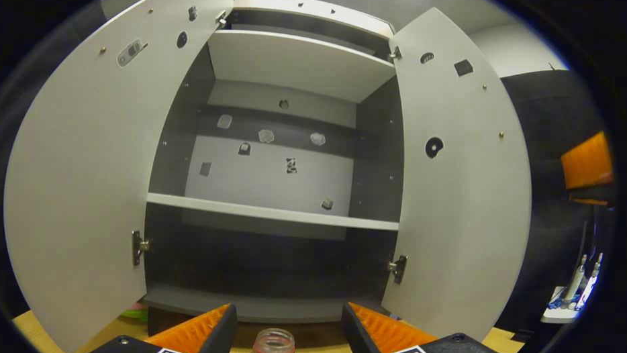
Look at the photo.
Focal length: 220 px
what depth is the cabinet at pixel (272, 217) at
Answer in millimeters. About 322 millimeters from the camera.
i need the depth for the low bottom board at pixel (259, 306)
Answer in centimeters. That's 31.0 centimeters.
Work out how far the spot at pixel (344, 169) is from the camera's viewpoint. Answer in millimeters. 675 millimeters, roughly.
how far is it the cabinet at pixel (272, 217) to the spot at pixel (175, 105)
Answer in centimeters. That's roughly 31.3 centimeters.
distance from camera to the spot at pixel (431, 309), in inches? It's 9.4 inches away.
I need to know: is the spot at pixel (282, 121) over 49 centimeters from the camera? Yep
